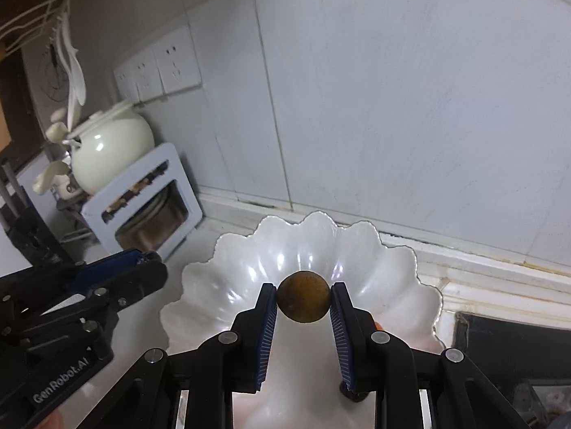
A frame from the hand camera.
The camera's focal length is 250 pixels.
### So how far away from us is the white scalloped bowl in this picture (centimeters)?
Somewhere near 30.0 cm.

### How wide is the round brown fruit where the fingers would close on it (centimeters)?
I'd put it at 2.6 cm.

